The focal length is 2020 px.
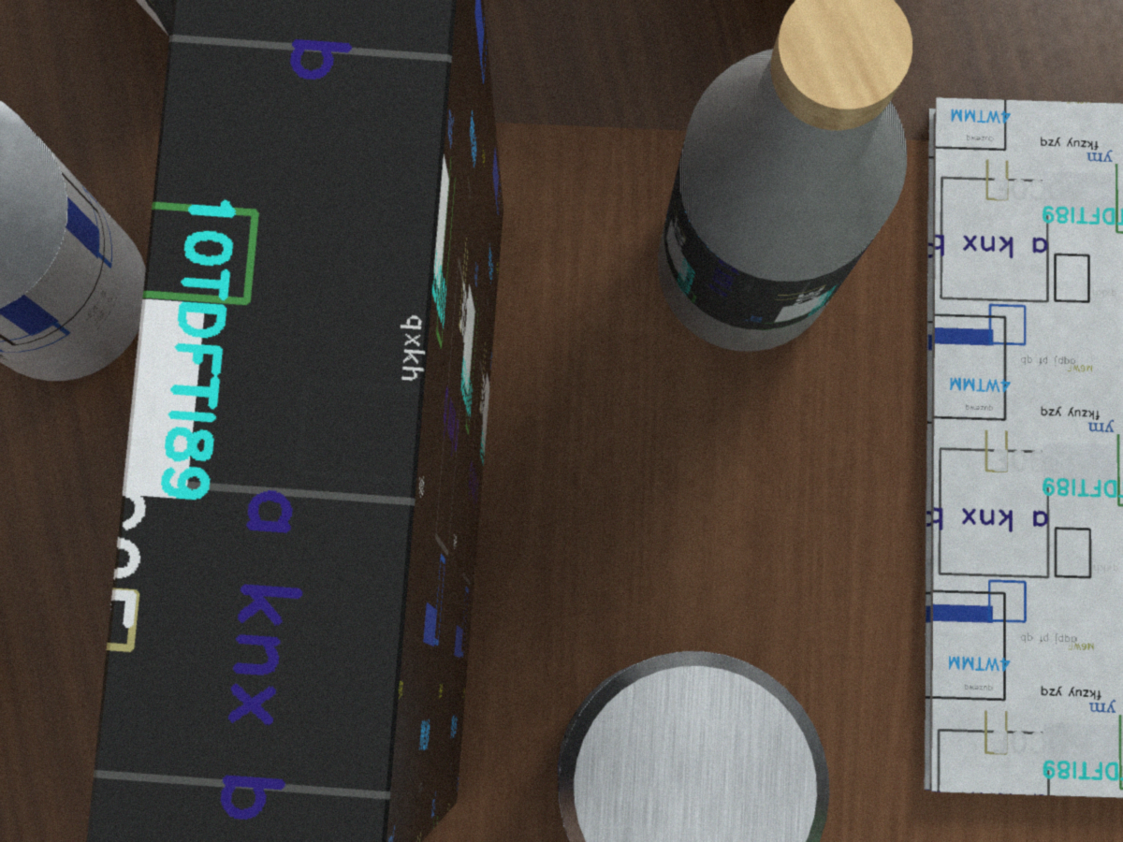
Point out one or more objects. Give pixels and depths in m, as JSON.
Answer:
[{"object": "bottle", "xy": [787, 175], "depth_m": 0.506}]

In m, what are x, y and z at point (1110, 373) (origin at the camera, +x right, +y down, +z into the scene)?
(0.180, -0.015, 0.663)

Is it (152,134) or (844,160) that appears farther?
(152,134)

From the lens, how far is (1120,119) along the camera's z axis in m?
0.674

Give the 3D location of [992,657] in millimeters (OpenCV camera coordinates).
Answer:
(138, 76, 650)

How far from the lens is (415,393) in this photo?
1.241 ft

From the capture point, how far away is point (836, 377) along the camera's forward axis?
676 millimetres

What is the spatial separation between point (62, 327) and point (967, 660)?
0.302 m

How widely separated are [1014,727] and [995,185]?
0.583 ft

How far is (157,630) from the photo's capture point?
0.372 meters

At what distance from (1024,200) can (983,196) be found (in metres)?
0.014

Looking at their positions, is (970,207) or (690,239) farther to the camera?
(970,207)

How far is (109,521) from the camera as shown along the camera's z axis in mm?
669

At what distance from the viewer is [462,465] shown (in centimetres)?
53.8

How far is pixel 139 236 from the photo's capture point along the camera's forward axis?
0.683m

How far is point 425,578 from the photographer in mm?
421

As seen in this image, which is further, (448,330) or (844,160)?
(844,160)

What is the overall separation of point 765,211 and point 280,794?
22.2cm
